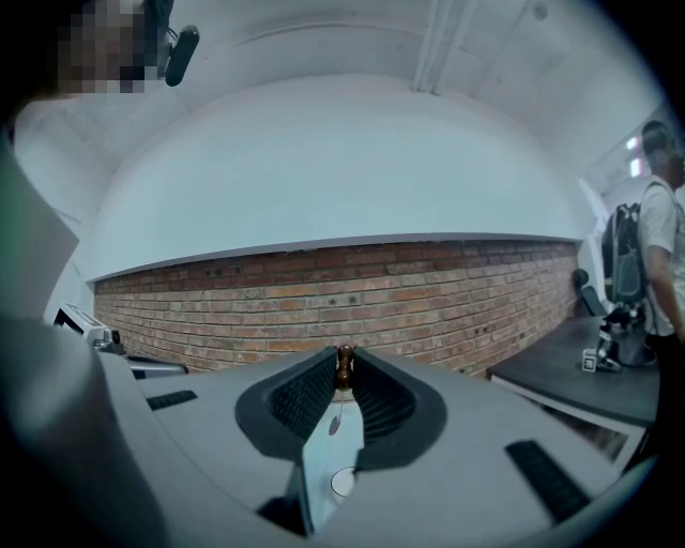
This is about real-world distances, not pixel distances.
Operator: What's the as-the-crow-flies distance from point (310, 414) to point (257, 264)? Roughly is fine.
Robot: Around 74 centimetres.
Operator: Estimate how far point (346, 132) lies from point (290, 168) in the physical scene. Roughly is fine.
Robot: Around 36 centimetres.
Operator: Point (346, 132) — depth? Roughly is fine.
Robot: Around 68 centimetres.
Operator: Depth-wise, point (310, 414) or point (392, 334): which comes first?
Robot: Point (310, 414).
